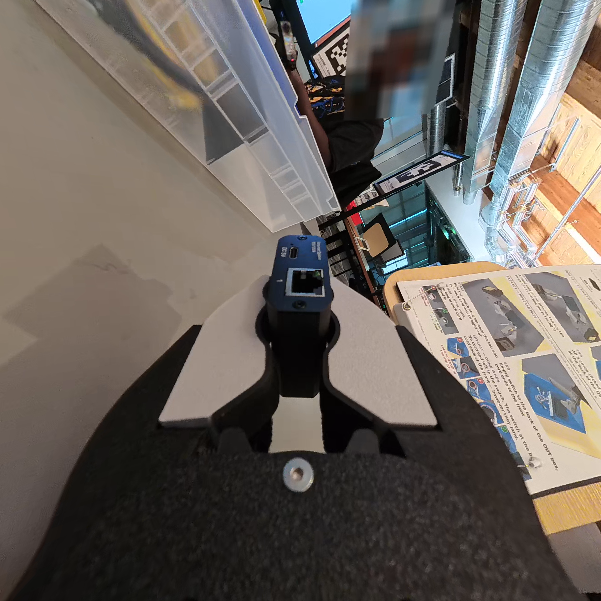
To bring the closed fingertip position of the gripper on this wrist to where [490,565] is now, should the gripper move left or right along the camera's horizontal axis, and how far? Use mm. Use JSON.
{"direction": "right", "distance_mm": 30}

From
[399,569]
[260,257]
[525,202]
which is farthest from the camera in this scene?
[525,202]

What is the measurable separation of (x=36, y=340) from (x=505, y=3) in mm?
4305

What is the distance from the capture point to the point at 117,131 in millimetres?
169

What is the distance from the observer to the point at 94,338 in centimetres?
11.2

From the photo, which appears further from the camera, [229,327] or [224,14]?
[224,14]

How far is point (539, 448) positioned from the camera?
29.7 cm

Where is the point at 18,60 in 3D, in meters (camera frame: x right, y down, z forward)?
(-0.141, -0.120, 0.126)

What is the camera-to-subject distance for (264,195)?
0.995 feet

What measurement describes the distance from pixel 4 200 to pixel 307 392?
5.66 inches

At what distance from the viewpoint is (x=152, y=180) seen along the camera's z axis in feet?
0.597

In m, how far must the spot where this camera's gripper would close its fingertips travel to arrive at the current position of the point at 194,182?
0.164

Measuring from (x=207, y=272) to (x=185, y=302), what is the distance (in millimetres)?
40

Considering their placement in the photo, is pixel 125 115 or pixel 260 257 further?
pixel 260 257

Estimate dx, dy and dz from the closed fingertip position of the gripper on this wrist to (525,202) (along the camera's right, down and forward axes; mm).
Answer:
(3339, -1444, 3595)

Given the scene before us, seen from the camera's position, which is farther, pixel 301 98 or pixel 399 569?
pixel 301 98

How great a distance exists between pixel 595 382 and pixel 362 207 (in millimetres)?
927

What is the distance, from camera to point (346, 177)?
141.2 cm

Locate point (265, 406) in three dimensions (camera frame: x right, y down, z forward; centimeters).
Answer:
(-1.0, 3.0, 7.1)

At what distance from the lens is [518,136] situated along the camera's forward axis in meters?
3.038

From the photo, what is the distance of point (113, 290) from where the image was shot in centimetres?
12.7

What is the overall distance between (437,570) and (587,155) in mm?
4856

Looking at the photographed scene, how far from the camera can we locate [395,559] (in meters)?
0.040

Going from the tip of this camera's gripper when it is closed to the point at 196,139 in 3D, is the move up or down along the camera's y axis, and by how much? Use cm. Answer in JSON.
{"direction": "up", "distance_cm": 13.8}

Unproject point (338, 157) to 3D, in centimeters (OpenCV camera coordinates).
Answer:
(16.7, -62.8, 110.7)

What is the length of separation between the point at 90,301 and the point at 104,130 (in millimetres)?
118

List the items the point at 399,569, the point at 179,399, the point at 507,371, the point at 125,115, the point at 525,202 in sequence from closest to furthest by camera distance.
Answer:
the point at 399,569, the point at 179,399, the point at 125,115, the point at 507,371, the point at 525,202
